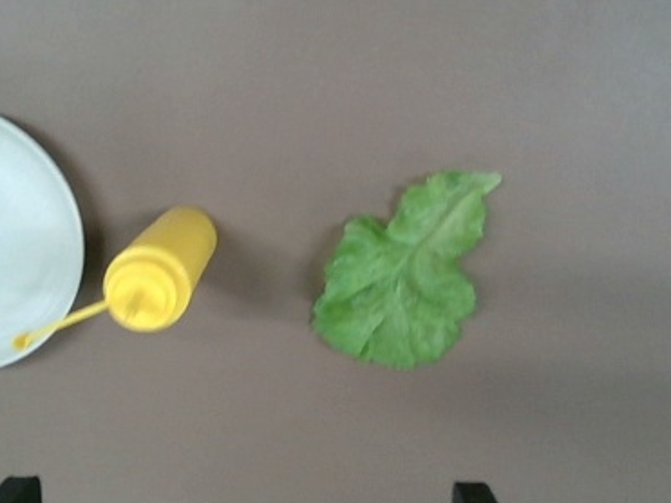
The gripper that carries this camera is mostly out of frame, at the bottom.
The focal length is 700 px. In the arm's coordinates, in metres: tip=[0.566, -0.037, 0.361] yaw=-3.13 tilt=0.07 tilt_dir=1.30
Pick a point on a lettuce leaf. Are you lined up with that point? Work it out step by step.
Lettuce leaf: pixel (393, 304)
Where the gripper would land: (289, 233)
Gap right in the image ≈ 0.076 m
Gap up in the image ≈ -0.052 m
Image right, in the arm's axes = (cos(yaw), sin(yaw)) = (cos(-3.13), sin(-3.13)) = (-1.000, -0.012)
Image up, in the arm's axes = (-sin(yaw), cos(yaw)) = (0.012, -1.000)
Move = gap right · image right + gap up · image up = 0.076 · (-1.000, -0.012) + (-0.052) · (0.012, -1.000) = (-0.077, 0.051) m
Goal = tip + move = (0.566, -0.037) + (-0.077, 0.051) = (0.489, 0.014) m
Distance to move = √((-0.077)² + 0.051²) = 0.092 m
Lined up (within 0.02 m)? 0.092 ≥ 0.02, so no
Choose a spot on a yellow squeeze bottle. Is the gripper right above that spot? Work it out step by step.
Yellow squeeze bottle: pixel (152, 277)
Where the gripper would land: (289, 233)
Gap right in the image ≈ -0.070 m
Gap up in the image ≈ 0.003 m
Image right, in the arm's axes = (cos(yaw), sin(yaw)) = (cos(-3.13), sin(-3.13)) = (-1.000, -0.012)
Image up, in the arm's axes = (-sin(yaw), cos(yaw)) = (0.012, -1.000)
Move = gap right · image right + gap up · image up = -0.070 · (-1.000, -0.012) + 0.003 · (0.012, -1.000) = (0.070, -0.002) m
Goal = tip + move = (0.566, -0.037) + (0.070, -0.002) = (0.636, -0.039) m
Distance to move = √(0.070² + (-0.002)²) = 0.070 m
Lined up (within 0.02 m)? 0.070 ≥ 0.02, so no
